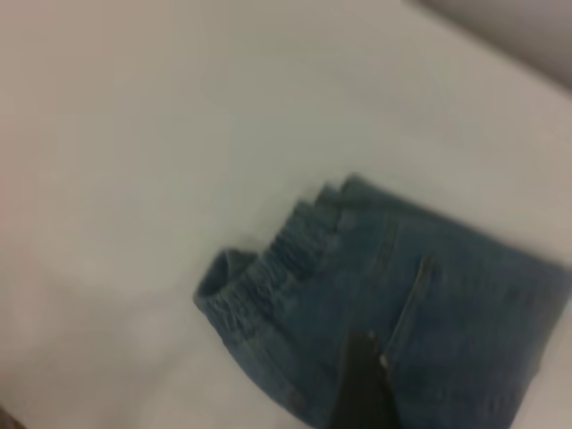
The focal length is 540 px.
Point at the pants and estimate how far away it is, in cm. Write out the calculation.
Pixel: (420, 313)
Endpoints: (221, 252), (528, 386)
Size in pixels = √((528 - 221)² + (386 - 252)²) = 335 px
Real size ≈ 30.9 cm
Depth = focal length × real size / size in pixels = 540 × 30.9 / 335 = 49.8 cm
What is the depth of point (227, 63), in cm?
59.5
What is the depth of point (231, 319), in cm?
51.5
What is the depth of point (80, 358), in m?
0.517
